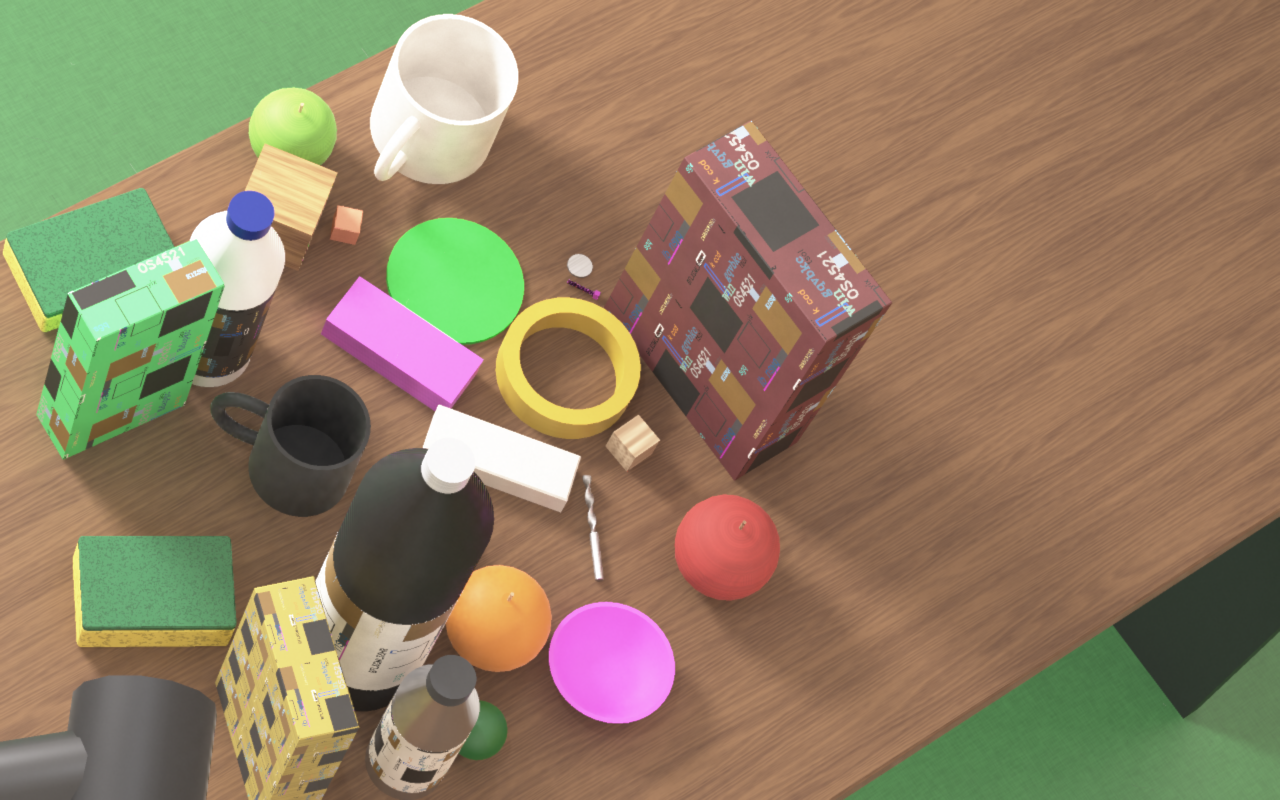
Question: What distance separates the coin at [579, 265] from the camera? Reply in plain English.
Answer: The range from the camera to the coin at [579, 265] is 2.72 metres.

Question: How far is it from the box at [286, 695] over to the surface at [435, 27]? Reply in plain English.
Answer: The distance from the box at [286, 695] to the surface at [435, 27] is 0.57 metres.

Question: What is the depth value of the bottle at [402, 564]? Reply in plain English.
Answer: The distance between the camera and the bottle at [402, 564] comes out to 2.32 metres.

Question: Need depth of the coaster at [456, 278] from the camera. Reply in plain English.
Answer: From where the picture was taken, the coaster at [456, 278] is about 2.69 metres away.

Question: Tell me the distance from the camera to the surface at [360, 175]. Reply in plain English.
Answer: From where the picture was taken, the surface at [360, 175] is about 2.71 metres away.

